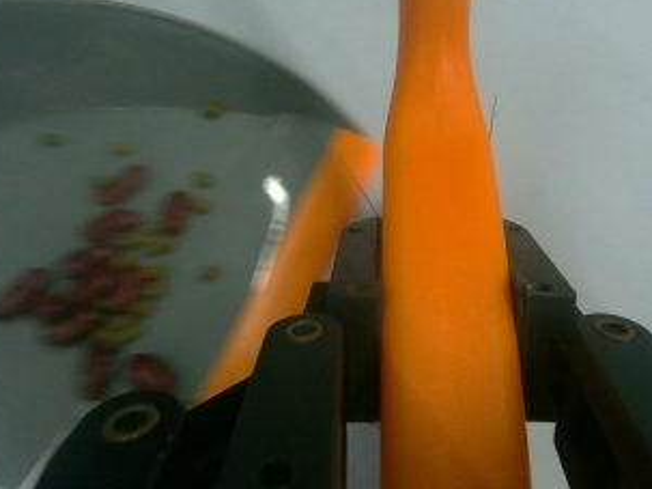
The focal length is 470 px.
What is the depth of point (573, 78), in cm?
19.3
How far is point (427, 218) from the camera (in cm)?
8.8
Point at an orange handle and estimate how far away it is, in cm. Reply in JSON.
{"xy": [450, 410], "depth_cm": 7.1}
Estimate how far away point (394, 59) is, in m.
0.186
